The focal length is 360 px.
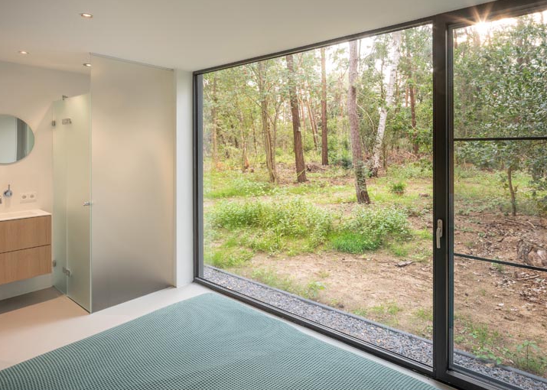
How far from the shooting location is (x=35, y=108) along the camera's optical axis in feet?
12.7

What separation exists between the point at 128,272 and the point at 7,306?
1198 millimetres

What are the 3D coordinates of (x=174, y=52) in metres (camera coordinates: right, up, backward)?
(-0.89, 1.28, -3.28)

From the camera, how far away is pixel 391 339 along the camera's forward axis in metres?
3.11

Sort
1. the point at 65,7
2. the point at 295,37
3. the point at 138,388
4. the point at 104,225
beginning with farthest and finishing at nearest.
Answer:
the point at 104,225, the point at 295,37, the point at 65,7, the point at 138,388

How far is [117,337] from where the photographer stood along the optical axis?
190cm

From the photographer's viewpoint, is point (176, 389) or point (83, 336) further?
point (83, 336)

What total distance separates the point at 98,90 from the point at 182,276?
7.01ft

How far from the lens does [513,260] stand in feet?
7.34

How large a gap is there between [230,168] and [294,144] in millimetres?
829

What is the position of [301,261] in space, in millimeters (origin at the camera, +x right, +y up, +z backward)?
(309, -747, -4099)

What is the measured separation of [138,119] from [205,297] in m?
2.11

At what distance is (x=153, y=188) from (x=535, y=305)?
3.39m

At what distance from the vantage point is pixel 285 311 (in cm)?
342

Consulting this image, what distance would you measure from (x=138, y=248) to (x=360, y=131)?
8.56ft

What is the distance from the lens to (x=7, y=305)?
355 cm

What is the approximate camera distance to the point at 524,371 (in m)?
2.21

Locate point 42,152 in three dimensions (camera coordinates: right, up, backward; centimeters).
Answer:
(-253, 46, -395)

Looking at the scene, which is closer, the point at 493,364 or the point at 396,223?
the point at 493,364

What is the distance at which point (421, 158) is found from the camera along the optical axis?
3328 mm

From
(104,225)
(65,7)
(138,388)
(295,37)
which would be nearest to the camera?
(138,388)

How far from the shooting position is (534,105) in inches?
84.3

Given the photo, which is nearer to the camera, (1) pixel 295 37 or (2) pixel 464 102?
(2) pixel 464 102
